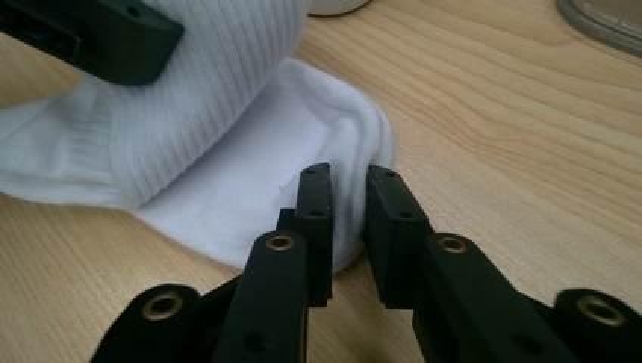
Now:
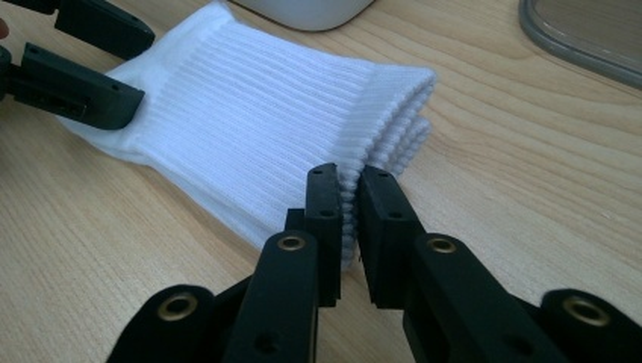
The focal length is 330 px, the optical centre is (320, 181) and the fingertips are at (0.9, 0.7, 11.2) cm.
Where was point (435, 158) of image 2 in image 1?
[464, 155]
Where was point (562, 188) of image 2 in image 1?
[613, 191]
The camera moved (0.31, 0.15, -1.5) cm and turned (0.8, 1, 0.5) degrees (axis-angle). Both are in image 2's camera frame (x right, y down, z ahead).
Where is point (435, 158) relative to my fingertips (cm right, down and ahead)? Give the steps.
Same point in image 1: (464, 155)
Lens distortion: small
Without the rotation = (464, 155) rotated by (-0.8, -1, -0.5) degrees = (457, 159)
Disparity in x = 457 - 435 = 22 px
Pixels from centre = 457 - 320 = 137 px
Depth = (focal length · move right - pixels from centre · move ahead) / disparity = (330 · 0.31 - 137 · (-1.5)) / 22 = (102.3 - (-205.5)) / 22 = 307.8 / 22 = 14.0 cm
Right of the camera = (x - centre x) · depth / focal length = (435 - 320) · 14.0 / 330 = 4.9 cm
Down from the camera = (y - centre y) · depth / focal length = (158 - 181) · 14.0 / 330 = -1.0 cm
From the fingertips = (right, down, depth) - fingertips = (4.9, -1.0, 14.0) - (0.9, 0.7, 11.2) = (4.0, -1.7, 2.8) cm
Is that point where the fingertips would close? no
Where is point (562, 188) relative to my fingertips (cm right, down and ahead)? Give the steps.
Same point in image 1: (613, 191)
Lens distortion: small
Without the rotation = (613, 191) rotated by (-0.8, -1, -0.5) degrees = (603, 193)
Disparity in x = 603 - 562 = 41 px
Pixels from centre = 603 - 320 = 283 px
Depth = (focal length · move right - pixels from centre · move ahead) / disparity = (330 · 0.31 - 283 · (-1.5)) / 41 = (102.3 - (-424.5)) / 41 = 526.8 / 41 = 12.8 cm
Right of the camera = (x - centre x) · depth / focal length = (562 - 320) · 12.8 / 330 = 9.4 cm
Down from the camera = (y - centre y) · depth / focal length = (188 - 181) · 12.8 / 330 = 0.3 cm
From the fingertips = (right, down, depth) - fingertips = (9.4, 0.3, 12.8) - (0.9, 0.7, 11.2) = (8.5, -0.4, 1.6) cm
Is that point where the fingertips would close? no
